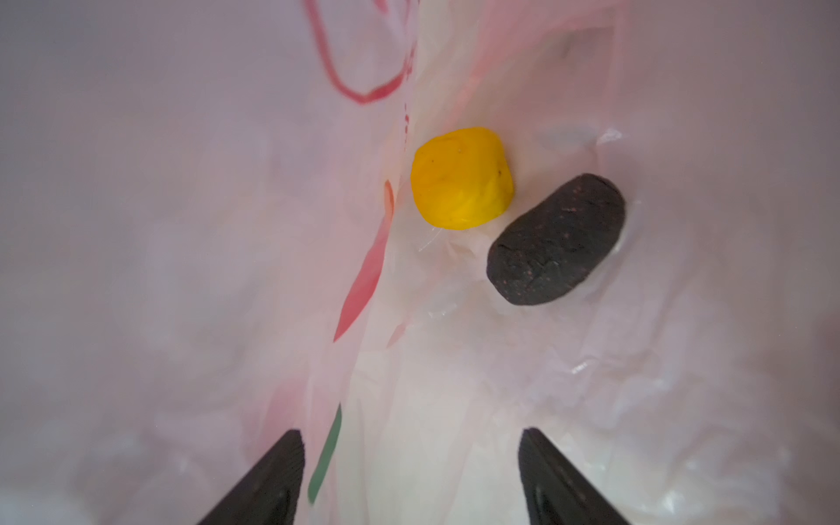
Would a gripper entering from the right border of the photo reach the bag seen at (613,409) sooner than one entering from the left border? yes
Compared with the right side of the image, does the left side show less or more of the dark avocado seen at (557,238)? less
